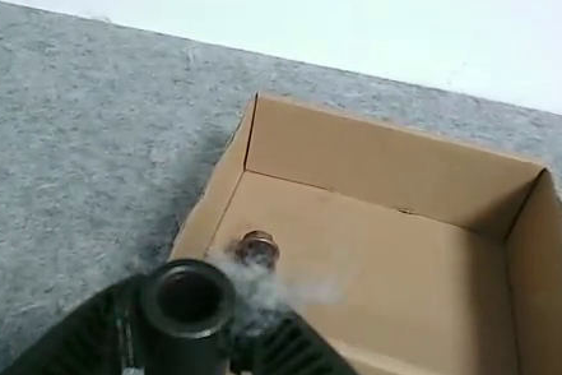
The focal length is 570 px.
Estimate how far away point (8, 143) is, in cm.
33.7
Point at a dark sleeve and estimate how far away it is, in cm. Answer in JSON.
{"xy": [182, 342], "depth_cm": 10.5}
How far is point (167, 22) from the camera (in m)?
0.47
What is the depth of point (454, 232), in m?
0.32
